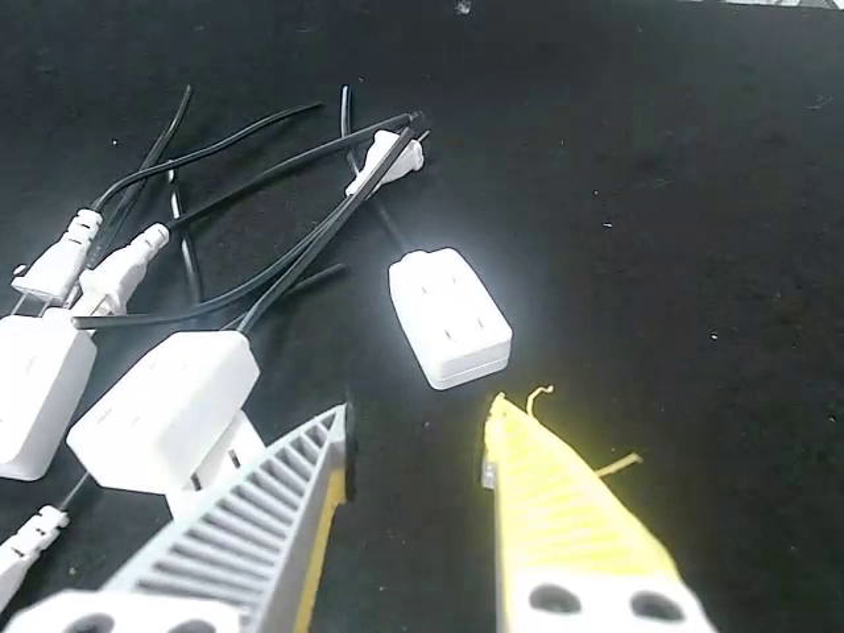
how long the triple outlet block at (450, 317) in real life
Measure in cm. 5.3 centimeters.
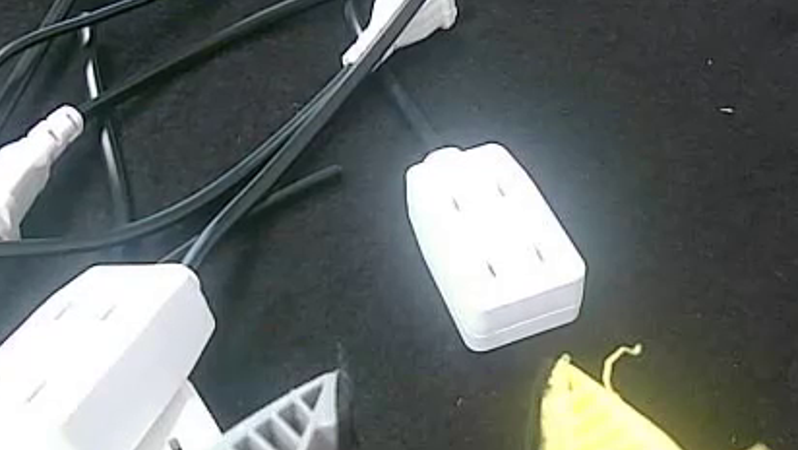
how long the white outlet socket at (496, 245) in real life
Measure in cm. 5.3 centimeters.
